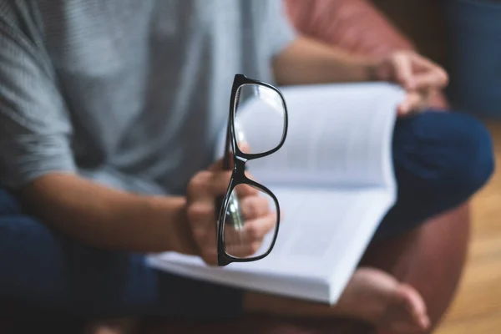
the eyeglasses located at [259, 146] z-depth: 75 centimetres
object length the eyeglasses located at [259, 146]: 15 centimetres
